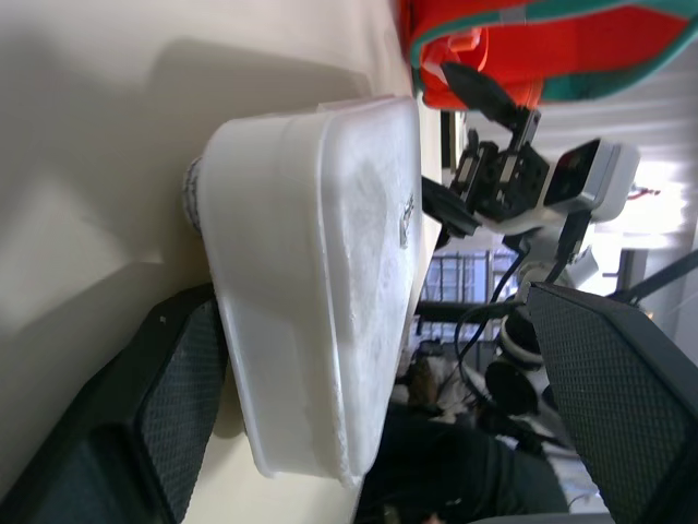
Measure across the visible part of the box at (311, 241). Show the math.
Real size ~ 7.2 cm
Edges: (305, 113), (323, 476)
Apparent size = sqrt((323 - 305)**2 + (476 - 113)**2) = 363 px
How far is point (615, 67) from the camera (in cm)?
37.9
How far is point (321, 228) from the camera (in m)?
0.067
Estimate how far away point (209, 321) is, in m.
0.077
